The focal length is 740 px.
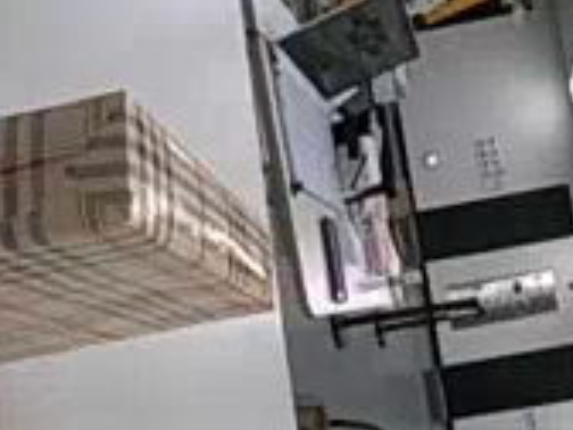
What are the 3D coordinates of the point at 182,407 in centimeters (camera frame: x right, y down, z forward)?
(-6.0, 11.6, 46.0)

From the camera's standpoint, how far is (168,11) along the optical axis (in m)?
0.560

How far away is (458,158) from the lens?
8.120 metres

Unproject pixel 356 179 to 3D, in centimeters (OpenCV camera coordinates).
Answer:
(15.0, -7.4, 154.5)

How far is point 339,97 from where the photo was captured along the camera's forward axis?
161.3cm

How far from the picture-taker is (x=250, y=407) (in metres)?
0.552

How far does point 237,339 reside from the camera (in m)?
0.558

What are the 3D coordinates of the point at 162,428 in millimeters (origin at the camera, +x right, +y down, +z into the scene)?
(-67, 120, 432)

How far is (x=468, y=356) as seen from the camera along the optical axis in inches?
328.43

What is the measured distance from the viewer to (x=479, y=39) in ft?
26.343

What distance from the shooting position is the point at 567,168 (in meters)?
7.934

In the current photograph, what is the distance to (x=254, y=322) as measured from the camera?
0.584 metres
